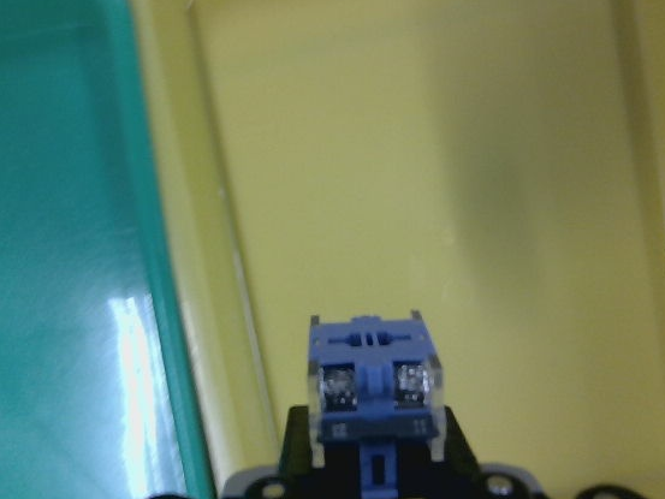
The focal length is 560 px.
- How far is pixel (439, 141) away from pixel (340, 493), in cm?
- Around 19.9 cm.
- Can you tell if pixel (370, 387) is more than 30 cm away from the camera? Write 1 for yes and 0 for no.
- 0
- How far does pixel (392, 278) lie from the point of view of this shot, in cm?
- Roughly 28.6 cm.
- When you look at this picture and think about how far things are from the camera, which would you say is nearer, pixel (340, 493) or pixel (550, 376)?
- Pixel (340, 493) is closer.
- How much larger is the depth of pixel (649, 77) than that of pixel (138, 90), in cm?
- Around 4.3 cm deeper.
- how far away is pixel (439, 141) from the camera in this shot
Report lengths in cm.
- It's 27.8 cm away.
